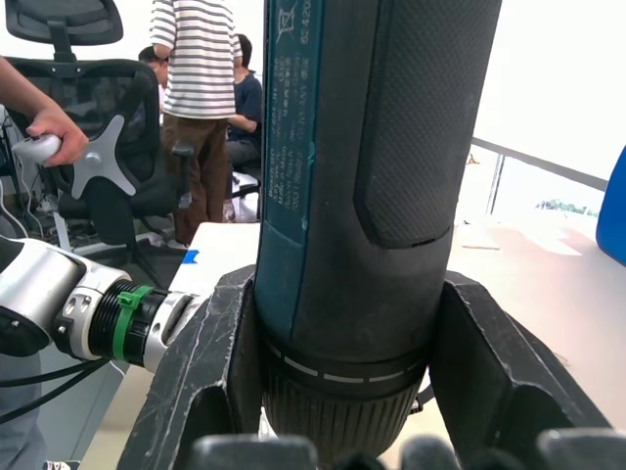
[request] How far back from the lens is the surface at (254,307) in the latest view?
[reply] 3.1 inches
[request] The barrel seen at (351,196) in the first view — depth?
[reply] 2.3 inches
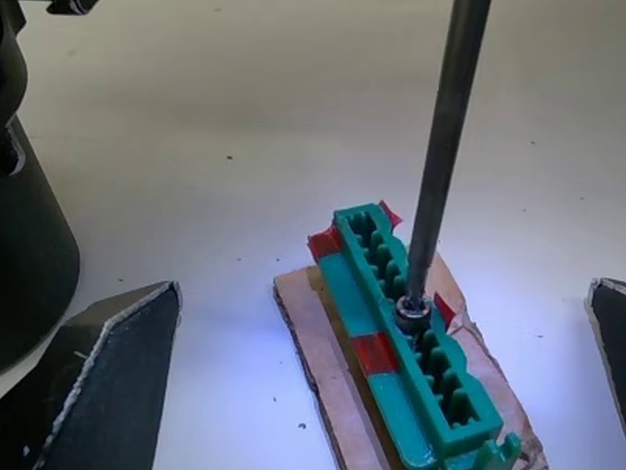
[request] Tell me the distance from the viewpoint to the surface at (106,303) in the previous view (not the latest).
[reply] 10.7 inches
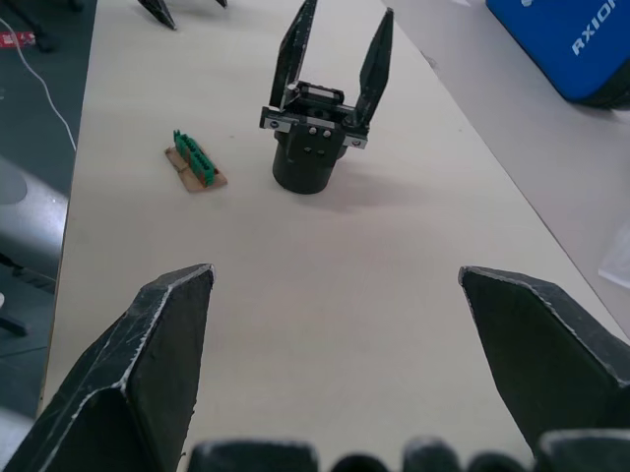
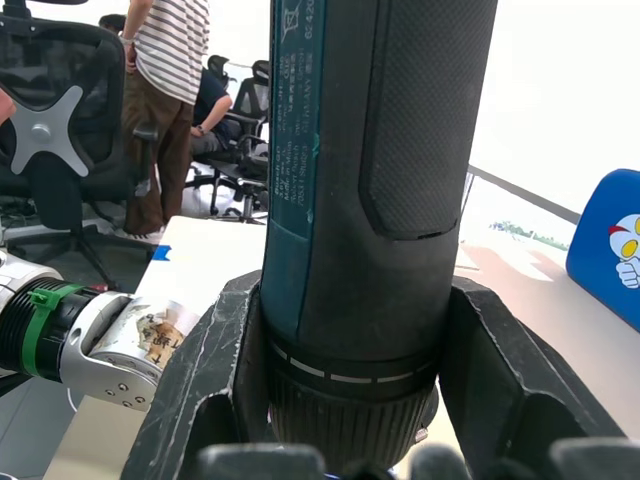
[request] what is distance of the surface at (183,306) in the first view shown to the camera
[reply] 11.1 inches
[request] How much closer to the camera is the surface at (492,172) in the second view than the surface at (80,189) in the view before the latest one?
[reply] 4.8 inches
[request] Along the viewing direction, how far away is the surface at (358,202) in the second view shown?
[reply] 5.1 inches
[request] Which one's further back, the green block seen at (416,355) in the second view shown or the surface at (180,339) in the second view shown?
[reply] The surface at (180,339) in the second view shown
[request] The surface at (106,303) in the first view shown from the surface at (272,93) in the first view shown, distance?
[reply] 10.4 inches
